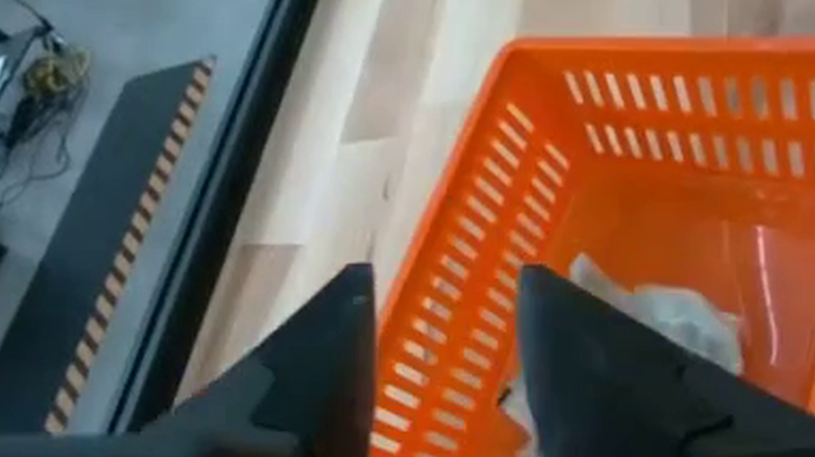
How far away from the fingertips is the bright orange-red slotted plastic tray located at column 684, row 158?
approx. 0.142m
